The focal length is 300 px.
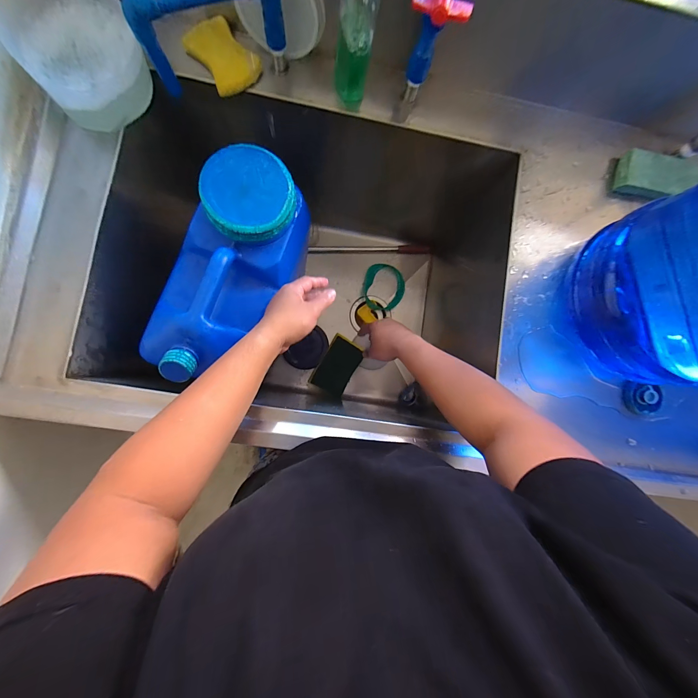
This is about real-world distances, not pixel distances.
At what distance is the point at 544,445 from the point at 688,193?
0.38m

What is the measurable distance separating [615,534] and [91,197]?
654 millimetres

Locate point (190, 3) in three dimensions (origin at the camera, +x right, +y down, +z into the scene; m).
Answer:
(-0.181, -0.395, 0.346)

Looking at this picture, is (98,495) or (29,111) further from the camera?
(29,111)

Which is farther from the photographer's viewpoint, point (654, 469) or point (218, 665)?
point (654, 469)

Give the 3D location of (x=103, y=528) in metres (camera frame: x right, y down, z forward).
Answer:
(-0.178, 0.130, 0.219)

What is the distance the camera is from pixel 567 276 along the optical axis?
470 millimetres

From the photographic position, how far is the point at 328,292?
16.98 inches

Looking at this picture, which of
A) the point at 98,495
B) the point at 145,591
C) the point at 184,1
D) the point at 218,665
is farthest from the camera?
the point at 184,1

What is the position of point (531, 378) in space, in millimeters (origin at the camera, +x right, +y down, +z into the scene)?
(284, 45, 472)

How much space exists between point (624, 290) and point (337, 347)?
0.56 m

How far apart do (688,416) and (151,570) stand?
0.74m

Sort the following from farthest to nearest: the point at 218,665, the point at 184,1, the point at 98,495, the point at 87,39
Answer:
1. the point at 87,39
2. the point at 184,1
3. the point at 98,495
4. the point at 218,665

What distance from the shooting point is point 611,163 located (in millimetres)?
515

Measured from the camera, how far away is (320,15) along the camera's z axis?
0.41 metres

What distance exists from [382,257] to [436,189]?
23.4cm

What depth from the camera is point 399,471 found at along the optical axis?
0.23 m

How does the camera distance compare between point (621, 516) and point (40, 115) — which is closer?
point (621, 516)

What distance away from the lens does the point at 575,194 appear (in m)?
0.50

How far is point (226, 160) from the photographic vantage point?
39.8 centimetres

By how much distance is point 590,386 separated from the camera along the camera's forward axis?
18.87 inches

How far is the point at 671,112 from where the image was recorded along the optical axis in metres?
0.49

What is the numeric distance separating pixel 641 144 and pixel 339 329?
2.262ft
